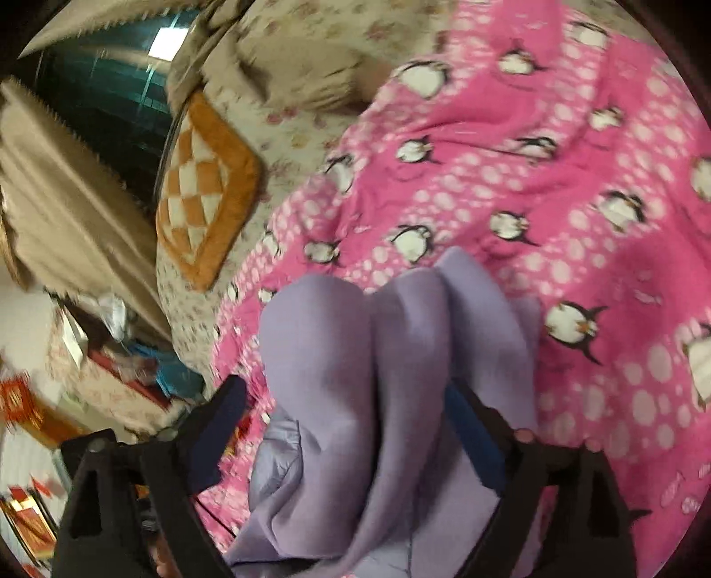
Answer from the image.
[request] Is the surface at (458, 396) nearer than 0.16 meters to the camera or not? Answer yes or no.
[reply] yes
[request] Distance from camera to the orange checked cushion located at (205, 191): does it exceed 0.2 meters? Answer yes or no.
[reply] yes
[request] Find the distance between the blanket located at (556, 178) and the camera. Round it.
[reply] 0.18 meters
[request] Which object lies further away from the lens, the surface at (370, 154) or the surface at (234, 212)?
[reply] the surface at (234, 212)
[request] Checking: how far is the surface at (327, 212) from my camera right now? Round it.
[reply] 0.33 meters
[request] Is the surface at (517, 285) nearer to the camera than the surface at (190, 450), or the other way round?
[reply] the surface at (190, 450)
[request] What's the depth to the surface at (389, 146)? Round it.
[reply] 0.28 meters
